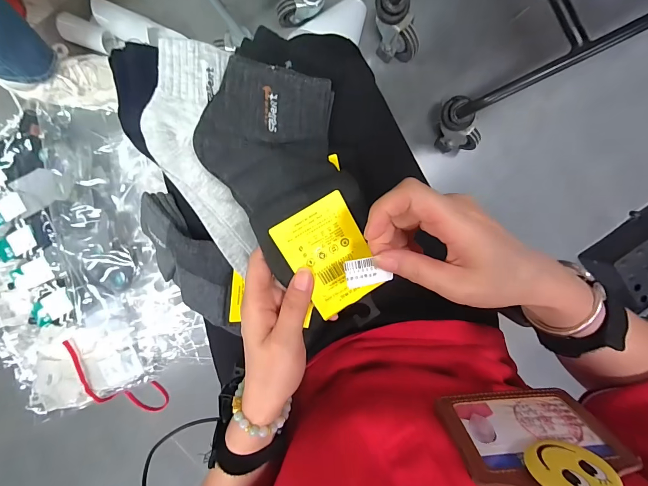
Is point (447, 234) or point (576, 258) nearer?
point (447, 234)

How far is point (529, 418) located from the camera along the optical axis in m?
0.22

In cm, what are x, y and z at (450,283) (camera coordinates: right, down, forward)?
(7.6, 2.5, 20.0)

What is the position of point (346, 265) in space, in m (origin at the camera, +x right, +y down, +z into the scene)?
(0.015, 0.015, 0.222)

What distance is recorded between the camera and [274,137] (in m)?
0.26

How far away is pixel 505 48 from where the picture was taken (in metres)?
0.78

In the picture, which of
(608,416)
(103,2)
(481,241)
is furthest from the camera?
(103,2)

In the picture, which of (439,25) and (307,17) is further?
(439,25)

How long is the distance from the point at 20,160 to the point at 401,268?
862mm

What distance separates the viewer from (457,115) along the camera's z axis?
25.04 inches

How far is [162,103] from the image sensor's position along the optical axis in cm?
26.9

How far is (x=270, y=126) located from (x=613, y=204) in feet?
3.23

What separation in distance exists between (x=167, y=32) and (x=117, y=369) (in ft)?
2.33

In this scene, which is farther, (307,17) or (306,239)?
(307,17)

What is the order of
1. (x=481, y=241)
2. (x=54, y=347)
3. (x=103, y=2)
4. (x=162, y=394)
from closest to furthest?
(x=481, y=241), (x=103, y=2), (x=54, y=347), (x=162, y=394)

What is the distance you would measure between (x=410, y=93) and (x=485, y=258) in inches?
27.56

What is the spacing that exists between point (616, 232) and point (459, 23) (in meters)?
0.63

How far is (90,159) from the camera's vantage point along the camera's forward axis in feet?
2.21

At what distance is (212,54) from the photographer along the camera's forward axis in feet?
0.90

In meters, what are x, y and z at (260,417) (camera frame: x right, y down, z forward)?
(-0.047, 0.130, 0.244)

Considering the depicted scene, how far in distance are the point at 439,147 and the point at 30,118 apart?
0.87 metres

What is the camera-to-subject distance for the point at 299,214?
0.24m

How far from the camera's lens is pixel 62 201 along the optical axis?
26.49 inches
